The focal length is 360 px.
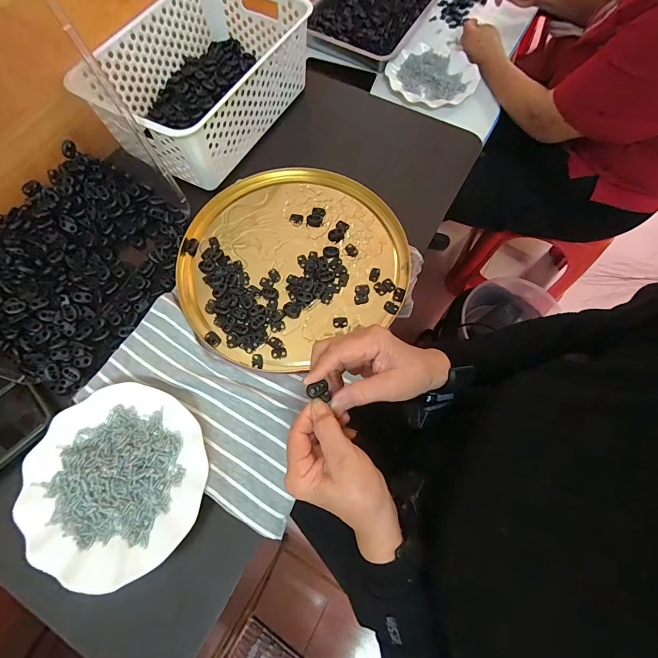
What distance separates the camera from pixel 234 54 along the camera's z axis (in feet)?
1.997

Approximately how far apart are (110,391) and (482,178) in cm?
84.3

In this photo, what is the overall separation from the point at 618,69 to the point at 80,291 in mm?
845

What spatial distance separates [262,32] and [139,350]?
1.797ft

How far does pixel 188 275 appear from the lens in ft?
1.514

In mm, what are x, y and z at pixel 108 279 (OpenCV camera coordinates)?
(-280, -63, 453)

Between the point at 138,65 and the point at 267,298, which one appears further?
the point at 138,65

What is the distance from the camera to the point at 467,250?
50.00 inches

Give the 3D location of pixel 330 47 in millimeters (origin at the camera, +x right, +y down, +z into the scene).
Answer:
(3, -607, 768)

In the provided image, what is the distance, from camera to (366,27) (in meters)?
0.815

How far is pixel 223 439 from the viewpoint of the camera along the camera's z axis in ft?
1.296

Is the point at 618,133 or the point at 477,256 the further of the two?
the point at 477,256

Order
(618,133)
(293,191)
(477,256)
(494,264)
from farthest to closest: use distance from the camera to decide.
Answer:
(494,264), (477,256), (618,133), (293,191)

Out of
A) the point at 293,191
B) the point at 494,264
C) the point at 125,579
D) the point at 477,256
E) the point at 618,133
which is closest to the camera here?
the point at 125,579

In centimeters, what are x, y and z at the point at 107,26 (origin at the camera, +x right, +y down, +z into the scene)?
(-29.3, -40.1, 47.2)

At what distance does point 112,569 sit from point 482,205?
95.6 cm

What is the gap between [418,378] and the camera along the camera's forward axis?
33.3cm

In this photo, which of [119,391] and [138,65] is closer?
[119,391]

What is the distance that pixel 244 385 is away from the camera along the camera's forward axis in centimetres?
41.6

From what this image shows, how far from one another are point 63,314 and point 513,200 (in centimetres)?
89.8

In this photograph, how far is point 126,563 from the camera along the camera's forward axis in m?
0.340

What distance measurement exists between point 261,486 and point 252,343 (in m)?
0.161

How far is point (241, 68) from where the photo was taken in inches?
23.39
